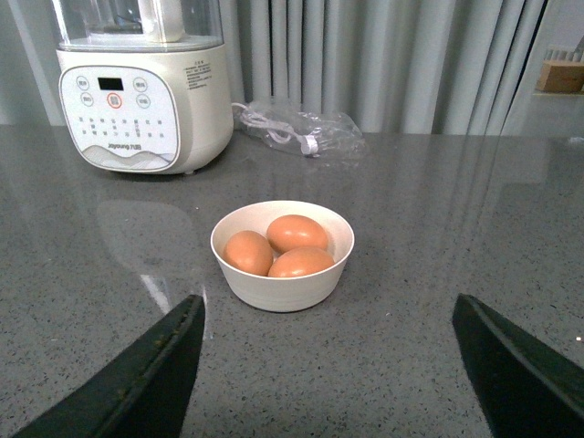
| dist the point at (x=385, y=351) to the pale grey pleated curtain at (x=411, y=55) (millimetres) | 590 |
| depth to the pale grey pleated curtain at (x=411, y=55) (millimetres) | 662 |
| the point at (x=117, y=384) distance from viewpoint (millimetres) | 65 |
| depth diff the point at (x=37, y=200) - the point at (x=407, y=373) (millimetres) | 217 |
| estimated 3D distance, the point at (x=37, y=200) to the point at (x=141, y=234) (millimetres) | 181 |
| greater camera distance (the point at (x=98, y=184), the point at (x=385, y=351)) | point at (x=98, y=184) |
